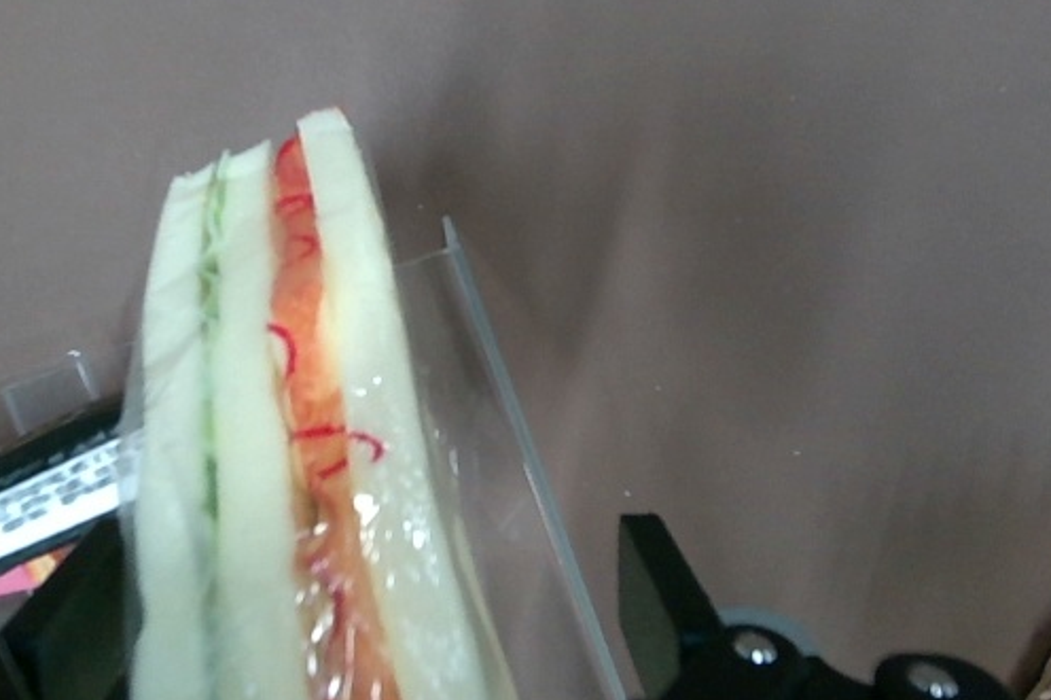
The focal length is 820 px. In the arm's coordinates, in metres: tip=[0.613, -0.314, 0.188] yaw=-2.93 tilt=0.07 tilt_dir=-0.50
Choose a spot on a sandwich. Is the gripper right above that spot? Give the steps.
Sandwich: pixel (308, 497)
Where the gripper would land: (388, 523)
Gap right in the picture ≈ -0.010 m
Gap up in the picture ≈ 0.013 m
Picture right, in the arm's axes = (cos(yaw), sin(yaw)) = (cos(-2.93), sin(-2.93)) = (-0.978, -0.210)
Picture up, in the arm's axes = (-sin(yaw), cos(yaw)) = (0.210, -0.978)
Move = gap right * picture right + gap up * picture up = -0.010 * (-0.978, -0.210) + 0.013 * (0.210, -0.978) = (0.013, -0.011) m
Target = tip + move = (0.613, -0.314) + (0.013, -0.011) = (0.626, -0.325) m
Length of the move = sqrt(0.013^2 + (-0.011)^2) = 0.017 m
Lined up (within 0.02 m)? 0.017 < 0.02, so yes
